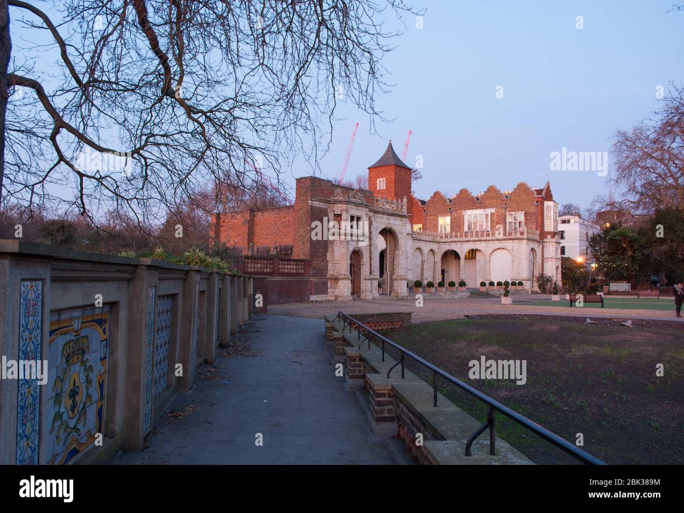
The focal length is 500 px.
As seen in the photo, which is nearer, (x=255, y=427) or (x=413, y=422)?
(x=413, y=422)

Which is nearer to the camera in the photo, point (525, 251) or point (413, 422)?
point (413, 422)

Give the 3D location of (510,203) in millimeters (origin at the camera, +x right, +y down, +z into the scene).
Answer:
(19799, -6184, 58742)

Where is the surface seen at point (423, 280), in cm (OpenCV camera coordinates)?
(846, 252, 5191)

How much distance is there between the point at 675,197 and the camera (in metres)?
34.5

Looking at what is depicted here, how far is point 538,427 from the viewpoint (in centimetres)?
284

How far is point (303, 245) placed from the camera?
32.3m

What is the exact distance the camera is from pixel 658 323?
18.1 metres

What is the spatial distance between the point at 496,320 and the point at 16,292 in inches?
724

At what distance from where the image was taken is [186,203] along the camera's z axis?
7.97 m

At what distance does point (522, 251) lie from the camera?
5330 cm

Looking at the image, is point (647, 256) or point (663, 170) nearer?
point (663, 170)

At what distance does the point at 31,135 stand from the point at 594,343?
549 inches

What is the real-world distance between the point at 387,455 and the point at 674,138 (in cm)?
1830

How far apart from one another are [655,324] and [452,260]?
136ft

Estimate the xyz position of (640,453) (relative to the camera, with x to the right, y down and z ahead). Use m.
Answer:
(4.09, 2.69, 6.85)

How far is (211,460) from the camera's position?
15.6ft

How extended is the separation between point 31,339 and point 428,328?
15.4 m

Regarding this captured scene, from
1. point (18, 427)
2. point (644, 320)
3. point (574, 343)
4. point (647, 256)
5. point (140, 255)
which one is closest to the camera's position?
point (18, 427)

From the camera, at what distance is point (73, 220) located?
8.29m

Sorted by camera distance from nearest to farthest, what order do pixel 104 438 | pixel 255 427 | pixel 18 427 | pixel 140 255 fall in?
pixel 18 427 → pixel 104 438 → pixel 255 427 → pixel 140 255

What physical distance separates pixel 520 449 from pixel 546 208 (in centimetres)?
5760
